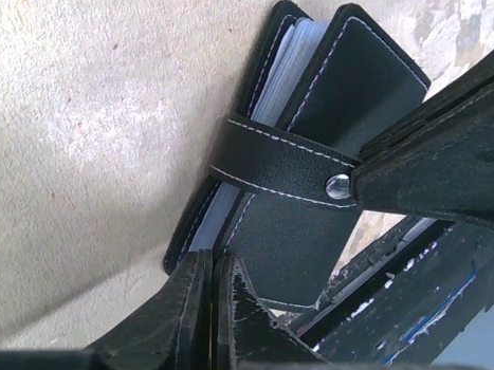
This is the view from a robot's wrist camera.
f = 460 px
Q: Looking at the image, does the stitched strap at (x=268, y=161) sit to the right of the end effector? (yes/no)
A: Yes.
